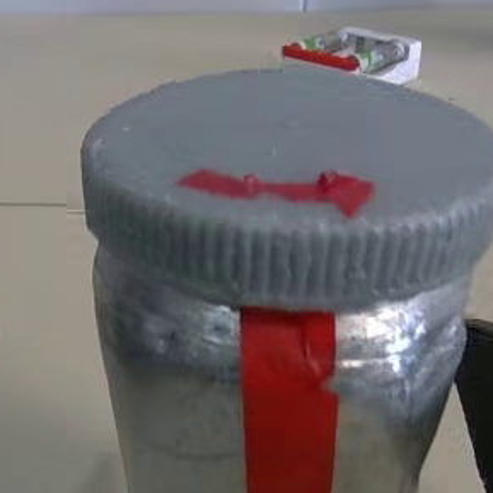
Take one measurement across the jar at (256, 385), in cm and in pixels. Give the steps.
Physical size ≈ 3.7 cm
Edge pixels: (110, 385), (449, 385)
Size in pixels = 449 − 110 = 339 px
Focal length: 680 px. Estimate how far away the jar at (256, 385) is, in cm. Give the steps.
Distance = focal length × physical size ÷ size in pixels = 680 × 3.7 ÷ 339 = 7.4 cm
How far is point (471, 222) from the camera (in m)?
0.062
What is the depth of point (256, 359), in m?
0.063
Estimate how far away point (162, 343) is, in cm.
6.7
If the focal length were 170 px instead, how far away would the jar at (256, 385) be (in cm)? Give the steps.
Distance = focal length × physical size ÷ size in pixels = 170 × 3.7 ÷ 339 = 1.9 cm
